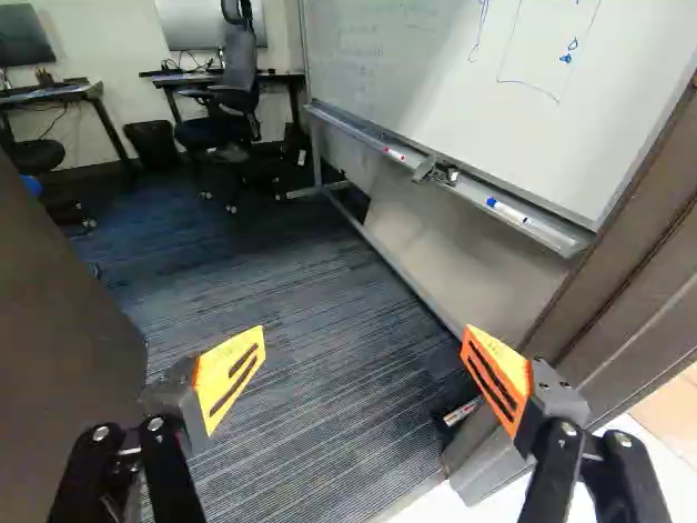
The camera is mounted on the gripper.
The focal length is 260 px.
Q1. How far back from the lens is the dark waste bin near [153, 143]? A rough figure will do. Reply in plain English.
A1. The dark waste bin near [153, 143] sits 251 cm from the camera.

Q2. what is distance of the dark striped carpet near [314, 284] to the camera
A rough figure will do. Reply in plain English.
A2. Seen from the camera, the dark striped carpet near [314, 284] lies at a depth of 143 cm.

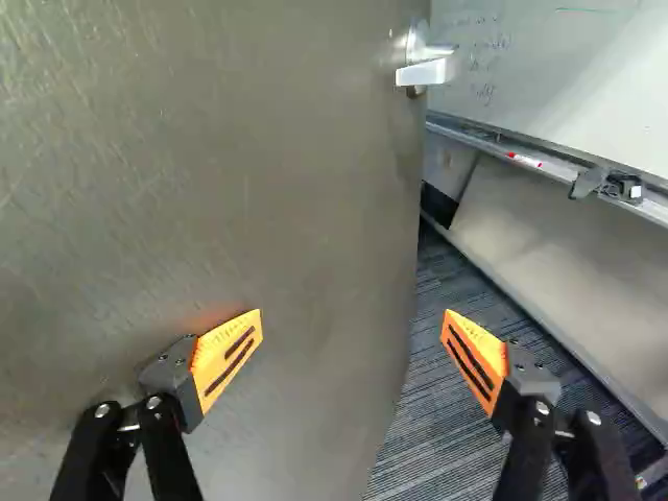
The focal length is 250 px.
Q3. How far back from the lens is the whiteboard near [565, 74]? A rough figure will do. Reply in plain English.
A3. The whiteboard near [565, 74] sits 65 cm from the camera.

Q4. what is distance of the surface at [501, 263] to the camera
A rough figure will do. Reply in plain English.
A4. Seen from the camera, the surface at [501, 263] lies at a depth of 122 cm.

